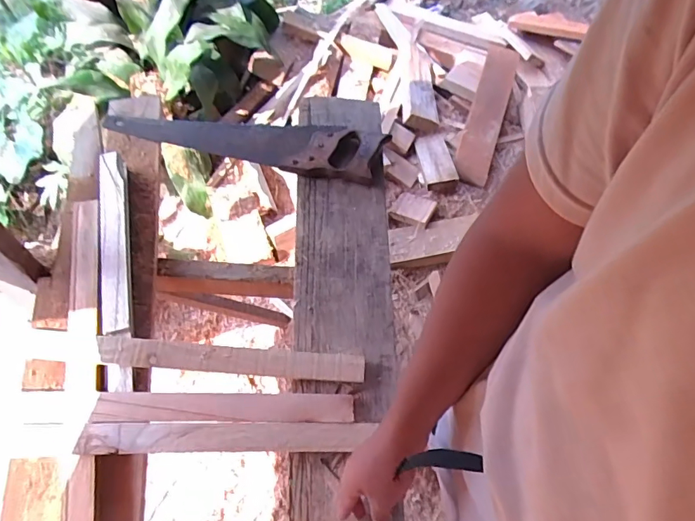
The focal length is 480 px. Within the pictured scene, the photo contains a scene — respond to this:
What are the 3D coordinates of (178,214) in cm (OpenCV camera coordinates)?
(-52.1, -14.2, 147.5)

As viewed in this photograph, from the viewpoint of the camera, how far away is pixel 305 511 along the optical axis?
2.046 feet

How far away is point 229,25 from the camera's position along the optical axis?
1.44m

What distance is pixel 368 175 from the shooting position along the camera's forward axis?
2.675 ft

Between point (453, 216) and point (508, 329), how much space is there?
3.596ft

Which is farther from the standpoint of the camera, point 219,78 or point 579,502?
point 219,78

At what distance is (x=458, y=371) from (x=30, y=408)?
55.7cm

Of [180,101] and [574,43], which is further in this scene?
[574,43]

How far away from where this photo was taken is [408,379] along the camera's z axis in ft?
1.53

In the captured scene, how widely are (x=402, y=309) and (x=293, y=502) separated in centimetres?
80.1

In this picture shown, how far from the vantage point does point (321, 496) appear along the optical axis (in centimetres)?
62.7

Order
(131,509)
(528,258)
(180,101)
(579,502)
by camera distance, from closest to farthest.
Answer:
(579,502) → (528,258) → (131,509) → (180,101)

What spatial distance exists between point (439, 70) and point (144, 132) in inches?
48.56

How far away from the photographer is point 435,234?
1431 mm

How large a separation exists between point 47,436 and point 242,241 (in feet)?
2.51

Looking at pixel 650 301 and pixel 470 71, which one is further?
pixel 470 71

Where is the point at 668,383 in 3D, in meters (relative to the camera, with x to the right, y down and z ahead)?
(0.142, 0.054, 0.211)

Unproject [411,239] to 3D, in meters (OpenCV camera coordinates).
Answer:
(0.192, -0.062, 1.430)

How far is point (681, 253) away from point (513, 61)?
69.63 inches

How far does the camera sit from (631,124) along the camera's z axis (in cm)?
24.8

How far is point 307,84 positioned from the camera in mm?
1582

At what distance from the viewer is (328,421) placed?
0.66 meters

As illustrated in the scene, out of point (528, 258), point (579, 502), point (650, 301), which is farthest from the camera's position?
point (528, 258)
